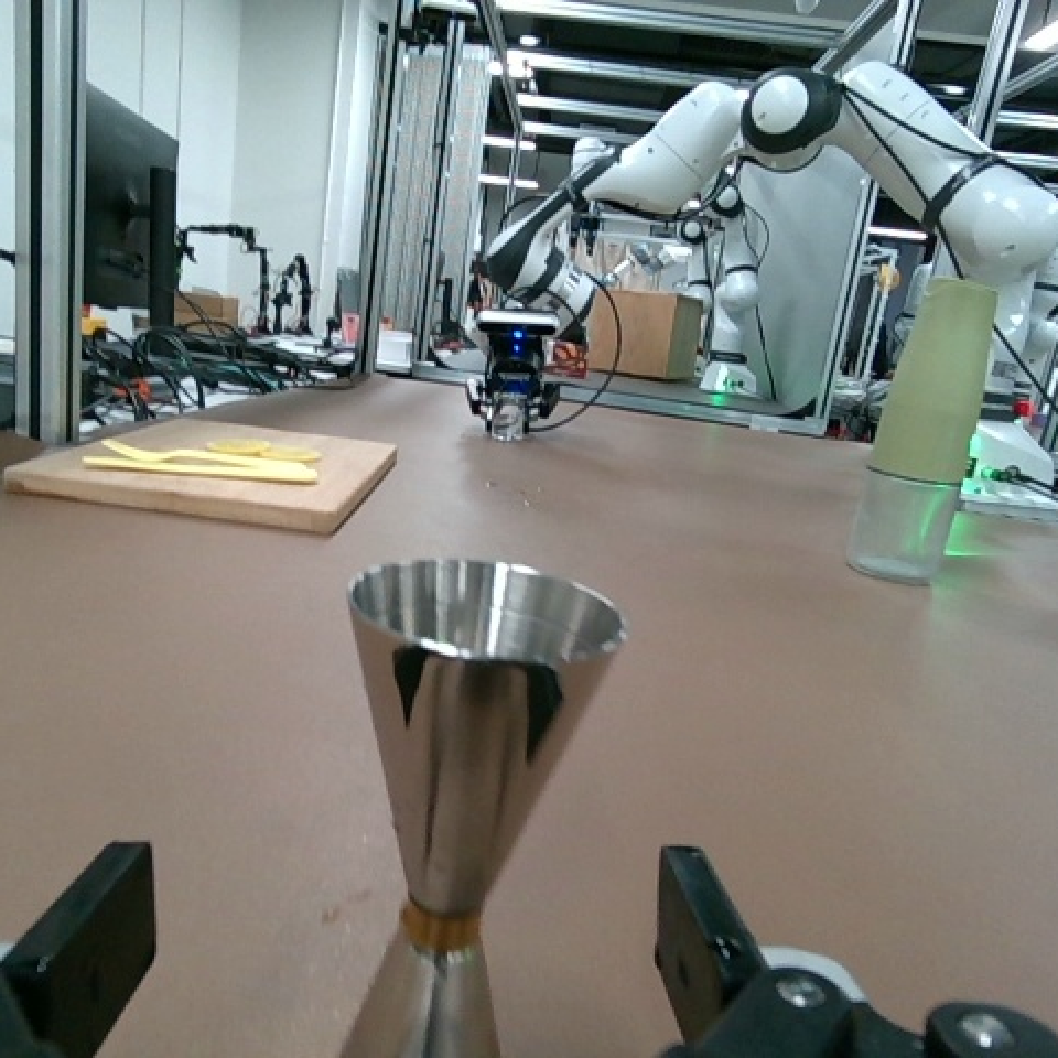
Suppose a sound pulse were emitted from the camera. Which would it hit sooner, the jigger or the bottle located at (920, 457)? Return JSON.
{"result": "the jigger"}
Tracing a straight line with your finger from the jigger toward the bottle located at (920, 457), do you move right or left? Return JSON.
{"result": "right"}
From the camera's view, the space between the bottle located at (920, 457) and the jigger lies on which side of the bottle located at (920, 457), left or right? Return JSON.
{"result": "left"}
